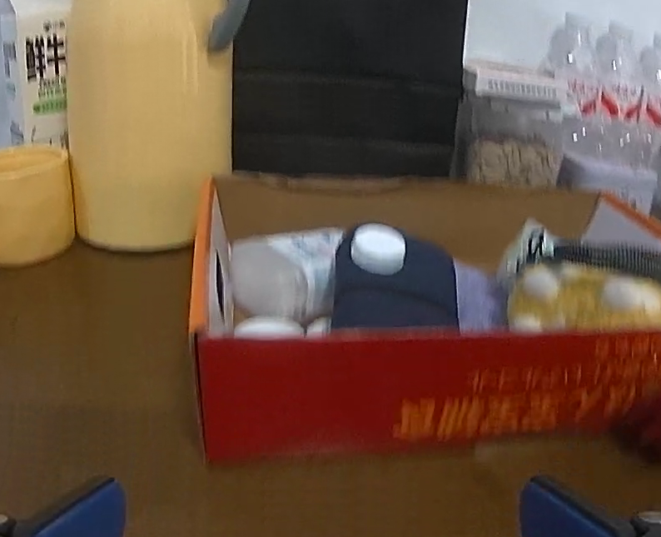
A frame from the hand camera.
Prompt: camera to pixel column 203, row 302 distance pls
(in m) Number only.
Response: 0.263

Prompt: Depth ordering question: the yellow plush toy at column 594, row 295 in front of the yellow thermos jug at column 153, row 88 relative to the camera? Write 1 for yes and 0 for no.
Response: 1

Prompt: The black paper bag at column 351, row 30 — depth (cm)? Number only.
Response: 57.5

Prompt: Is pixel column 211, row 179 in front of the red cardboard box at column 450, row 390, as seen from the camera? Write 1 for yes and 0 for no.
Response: 0

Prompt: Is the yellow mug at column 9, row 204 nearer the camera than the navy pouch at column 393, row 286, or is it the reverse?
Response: navy pouch

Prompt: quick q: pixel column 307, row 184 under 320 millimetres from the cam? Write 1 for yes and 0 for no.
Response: 0

